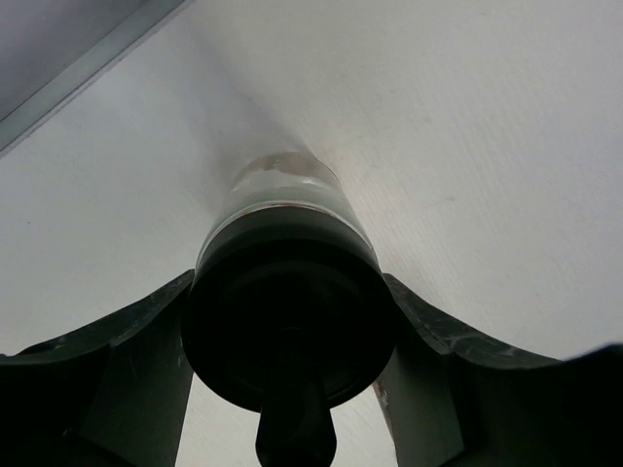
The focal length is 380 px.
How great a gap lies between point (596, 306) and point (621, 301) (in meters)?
0.019

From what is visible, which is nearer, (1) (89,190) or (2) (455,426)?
(2) (455,426)

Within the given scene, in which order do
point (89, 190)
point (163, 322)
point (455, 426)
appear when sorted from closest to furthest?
point (455, 426) < point (163, 322) < point (89, 190)

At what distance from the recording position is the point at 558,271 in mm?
257

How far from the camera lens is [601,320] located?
0.905ft

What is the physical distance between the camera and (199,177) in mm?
210

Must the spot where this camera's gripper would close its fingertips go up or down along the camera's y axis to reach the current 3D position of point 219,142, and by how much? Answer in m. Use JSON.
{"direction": "up", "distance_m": 0.067}

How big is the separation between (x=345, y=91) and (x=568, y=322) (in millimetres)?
231

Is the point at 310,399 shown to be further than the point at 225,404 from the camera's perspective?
No

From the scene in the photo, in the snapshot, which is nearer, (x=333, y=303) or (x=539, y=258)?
(x=333, y=303)

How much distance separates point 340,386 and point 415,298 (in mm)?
34

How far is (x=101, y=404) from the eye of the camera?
71 mm

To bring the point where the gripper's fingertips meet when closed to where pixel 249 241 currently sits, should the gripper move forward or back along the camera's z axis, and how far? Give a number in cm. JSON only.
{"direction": "back", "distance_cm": 4.5}

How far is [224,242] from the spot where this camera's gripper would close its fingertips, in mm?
45

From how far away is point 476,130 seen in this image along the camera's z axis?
21.7cm

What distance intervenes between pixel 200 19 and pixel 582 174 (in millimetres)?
237

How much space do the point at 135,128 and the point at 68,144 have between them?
0.118 ft

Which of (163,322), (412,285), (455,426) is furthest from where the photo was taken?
(412,285)

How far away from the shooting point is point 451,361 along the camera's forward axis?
0.067 meters

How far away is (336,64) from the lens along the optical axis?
197mm

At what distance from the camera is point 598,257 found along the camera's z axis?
25.6cm

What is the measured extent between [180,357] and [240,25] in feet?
0.517

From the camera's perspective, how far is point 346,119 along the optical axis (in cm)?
20.7

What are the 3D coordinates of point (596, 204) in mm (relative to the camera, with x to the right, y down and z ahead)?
(187, -21, 242)

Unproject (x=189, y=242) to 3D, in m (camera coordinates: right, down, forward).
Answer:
(-0.067, 0.003, 0.222)

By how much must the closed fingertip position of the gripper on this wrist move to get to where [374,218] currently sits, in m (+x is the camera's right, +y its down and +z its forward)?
(0.047, -0.028, 0.080)

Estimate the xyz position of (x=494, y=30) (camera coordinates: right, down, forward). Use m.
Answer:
(0.101, -0.109, 0.199)
